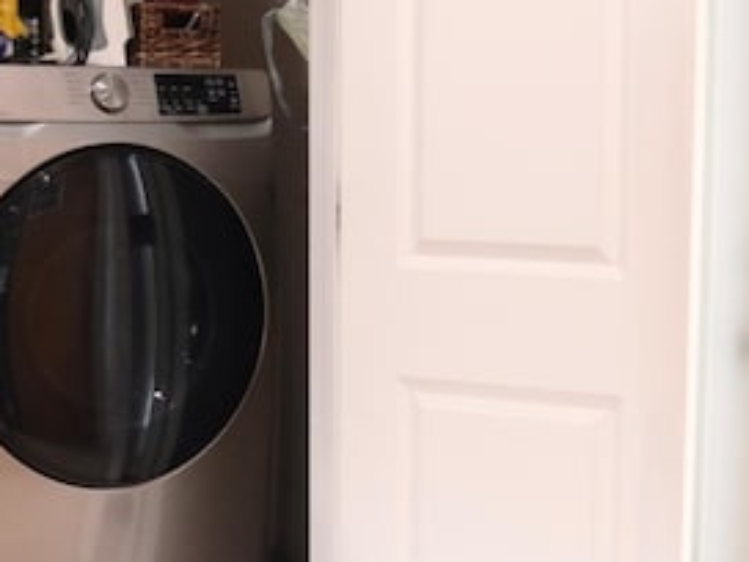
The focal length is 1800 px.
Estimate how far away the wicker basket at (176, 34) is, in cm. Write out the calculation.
Endpoints: (133, 34), (220, 34)
Real size ~ 15.9 cm
Apparent size = 220 - 133 = 87 px
Depth = focal length * real size / apparent size = 1800 * 15.9 / 87 = 329.0 cm
